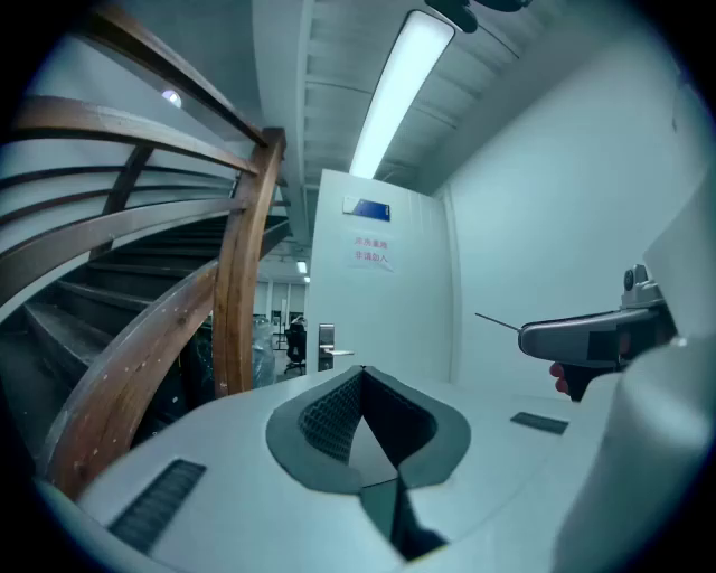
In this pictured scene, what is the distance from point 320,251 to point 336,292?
215 millimetres

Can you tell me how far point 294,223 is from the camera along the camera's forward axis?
7.080 feet

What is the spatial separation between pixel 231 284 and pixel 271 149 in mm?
802

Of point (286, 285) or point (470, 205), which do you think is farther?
point (286, 285)

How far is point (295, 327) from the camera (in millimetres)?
3431

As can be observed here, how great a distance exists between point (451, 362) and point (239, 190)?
5.139 feet

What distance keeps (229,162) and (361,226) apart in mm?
668

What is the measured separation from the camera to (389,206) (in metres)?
0.945

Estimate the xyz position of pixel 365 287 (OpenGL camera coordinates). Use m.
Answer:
(0.022, -0.013, -0.843)

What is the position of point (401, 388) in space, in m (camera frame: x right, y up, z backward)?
(0.020, -0.053, -0.077)

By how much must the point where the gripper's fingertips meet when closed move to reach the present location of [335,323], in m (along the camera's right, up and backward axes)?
(-0.129, -0.133, -0.668)

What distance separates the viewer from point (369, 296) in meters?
0.843

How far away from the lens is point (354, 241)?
854 millimetres

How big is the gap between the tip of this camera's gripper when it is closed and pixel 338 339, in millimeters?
704

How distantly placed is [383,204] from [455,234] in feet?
1.679

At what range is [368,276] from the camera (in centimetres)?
85.3

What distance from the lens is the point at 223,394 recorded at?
572 mm

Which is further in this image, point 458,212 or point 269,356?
point 269,356

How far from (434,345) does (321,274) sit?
75.4cm

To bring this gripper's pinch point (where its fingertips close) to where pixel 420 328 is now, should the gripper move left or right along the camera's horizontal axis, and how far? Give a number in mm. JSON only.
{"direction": "right", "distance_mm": 324}

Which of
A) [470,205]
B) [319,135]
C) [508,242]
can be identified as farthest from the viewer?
[319,135]

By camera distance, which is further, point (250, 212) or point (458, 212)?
point (458, 212)

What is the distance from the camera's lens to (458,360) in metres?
0.901

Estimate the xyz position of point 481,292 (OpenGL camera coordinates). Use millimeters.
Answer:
(658, -45, -809)

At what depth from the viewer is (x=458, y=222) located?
97.5 cm

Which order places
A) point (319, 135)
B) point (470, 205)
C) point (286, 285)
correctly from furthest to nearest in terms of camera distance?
point (286, 285) → point (319, 135) → point (470, 205)

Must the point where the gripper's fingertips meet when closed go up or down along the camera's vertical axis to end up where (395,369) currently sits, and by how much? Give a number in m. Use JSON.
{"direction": "down", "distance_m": 0.400}
